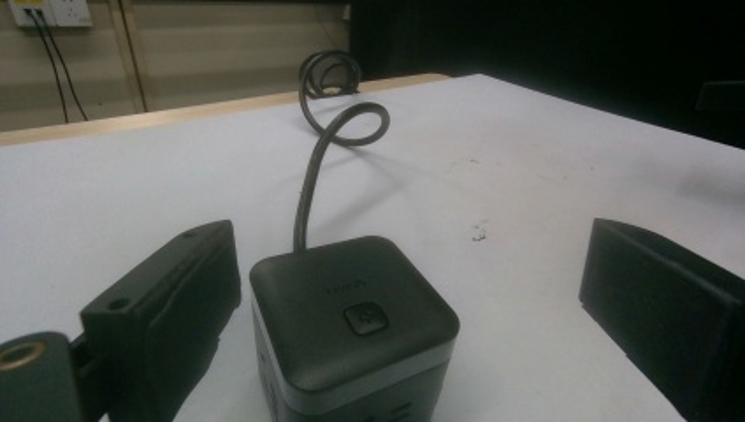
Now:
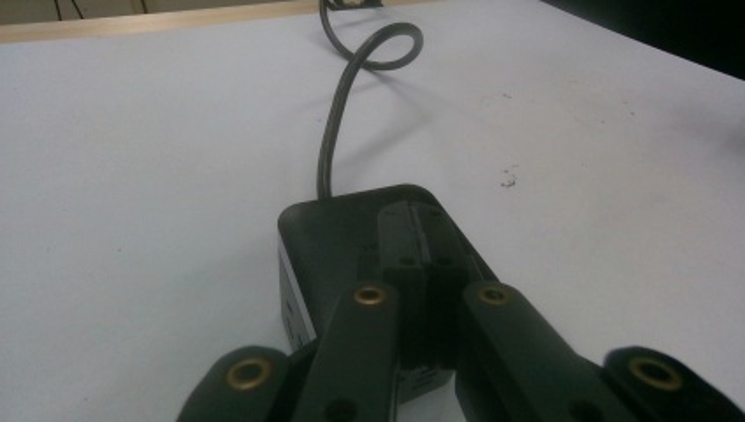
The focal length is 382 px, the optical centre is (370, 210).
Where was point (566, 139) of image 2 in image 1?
[531, 195]
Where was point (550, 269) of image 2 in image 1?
[524, 314]
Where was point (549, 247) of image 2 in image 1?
[521, 292]
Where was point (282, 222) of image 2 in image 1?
[253, 273]
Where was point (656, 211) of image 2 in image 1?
hidden
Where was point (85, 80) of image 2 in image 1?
[83, 170]
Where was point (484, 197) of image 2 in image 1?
[456, 251]
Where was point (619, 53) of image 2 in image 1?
[574, 119]
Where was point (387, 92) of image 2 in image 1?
[362, 164]
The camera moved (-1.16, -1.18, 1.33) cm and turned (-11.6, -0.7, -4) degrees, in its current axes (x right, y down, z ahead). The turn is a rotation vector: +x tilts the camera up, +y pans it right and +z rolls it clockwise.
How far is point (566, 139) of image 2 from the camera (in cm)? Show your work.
Match in image 1: (531, 195)
Lens distortion: small
With the camera's turn undone = (531, 195) rotated by (11.6, 0.7, 4) degrees = (544, 128)
Parallax in x = 544 - 566 = -22 px
Pixels from centre = 544 - 370 = 174 px
Depth = (focal length · move right - pixels from centre · move ahead) / parallax = (382 · (-1.16) - 174 · 1.33) / (-22) = (-443.12 - 231.42) / (-22) = -674.54 / (-22) = 30.7 cm
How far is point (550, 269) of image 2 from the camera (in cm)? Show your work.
Match in image 1: (524, 314)
Lens distortion: small
With the camera's turn undone = (524, 314) rotated by (11.6, 0.7, 4) degrees = (519, 245)
Parallax in x = 519 - 550 = -31 px
Pixels from centre = 519 - 370 = 149 px
Depth = (focal length · move right - pixels from centre · move ahead) / parallax = (382 · (-1.16) - 149 · 1.33) / (-31) = (-443.12 - 198.17) / (-31) = -641.29 / (-31) = 20.7 cm
